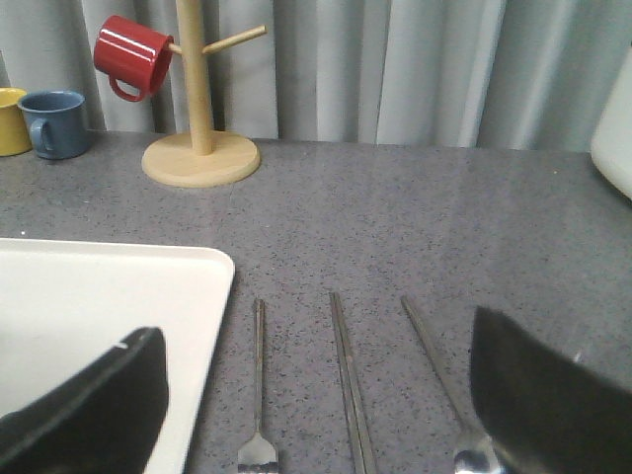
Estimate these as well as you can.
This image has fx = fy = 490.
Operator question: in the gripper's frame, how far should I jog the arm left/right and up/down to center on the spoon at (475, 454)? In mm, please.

99 mm to the right and 174 mm down

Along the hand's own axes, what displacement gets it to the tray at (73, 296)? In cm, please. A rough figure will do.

21 cm to the left, 13 cm down and 27 cm forward

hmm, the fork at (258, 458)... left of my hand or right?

left

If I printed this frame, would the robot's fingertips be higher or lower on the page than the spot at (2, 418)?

higher

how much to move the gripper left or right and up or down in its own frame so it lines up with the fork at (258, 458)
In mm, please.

38 mm to the left and 170 mm down

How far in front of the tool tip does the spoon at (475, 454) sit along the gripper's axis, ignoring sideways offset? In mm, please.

143 mm

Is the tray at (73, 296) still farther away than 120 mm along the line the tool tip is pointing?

yes

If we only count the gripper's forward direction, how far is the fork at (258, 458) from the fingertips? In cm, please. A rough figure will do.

13 cm

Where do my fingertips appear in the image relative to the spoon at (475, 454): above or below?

above

